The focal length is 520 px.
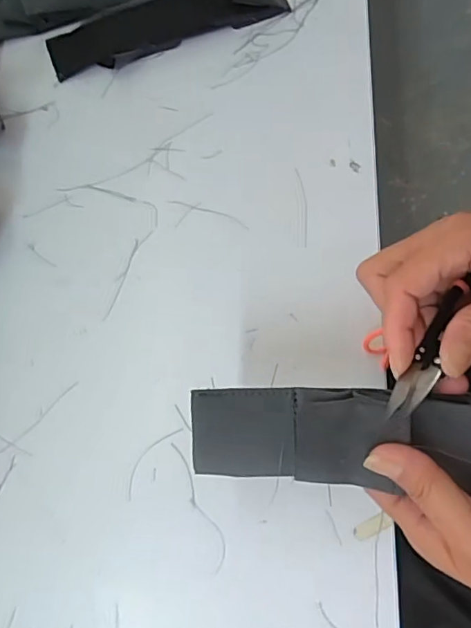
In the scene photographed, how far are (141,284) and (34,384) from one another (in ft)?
0.320

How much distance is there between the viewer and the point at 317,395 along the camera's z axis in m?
0.253

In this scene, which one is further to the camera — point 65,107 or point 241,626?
point 65,107

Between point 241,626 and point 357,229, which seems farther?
point 357,229

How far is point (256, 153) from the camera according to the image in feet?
1.315

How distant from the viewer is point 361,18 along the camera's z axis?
42.3cm

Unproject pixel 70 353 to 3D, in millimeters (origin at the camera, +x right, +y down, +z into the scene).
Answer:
(-113, 26, 369)

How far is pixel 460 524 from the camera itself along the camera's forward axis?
0.207 metres

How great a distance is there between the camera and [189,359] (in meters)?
0.362

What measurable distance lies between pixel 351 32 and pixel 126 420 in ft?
1.154

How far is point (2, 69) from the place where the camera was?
42.7 cm

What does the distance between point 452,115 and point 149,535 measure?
4.085 feet

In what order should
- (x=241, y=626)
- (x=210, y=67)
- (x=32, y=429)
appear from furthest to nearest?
1. (x=210, y=67)
2. (x=32, y=429)
3. (x=241, y=626)

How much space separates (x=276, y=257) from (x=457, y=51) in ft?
3.930

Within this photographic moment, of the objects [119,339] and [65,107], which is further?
[65,107]

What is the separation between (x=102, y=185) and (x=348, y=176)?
18.7cm

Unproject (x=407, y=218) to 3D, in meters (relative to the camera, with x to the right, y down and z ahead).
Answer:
(0.406, -0.230, 1.208)

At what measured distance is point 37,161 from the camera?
1.350 ft

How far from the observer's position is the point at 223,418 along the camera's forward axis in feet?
0.882

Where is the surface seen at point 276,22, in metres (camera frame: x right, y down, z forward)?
(0.035, -0.243, 0.421)

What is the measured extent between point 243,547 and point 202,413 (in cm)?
11.6

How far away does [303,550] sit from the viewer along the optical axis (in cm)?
33.0

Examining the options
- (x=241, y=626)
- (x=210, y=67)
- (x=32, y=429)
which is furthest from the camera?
(x=210, y=67)
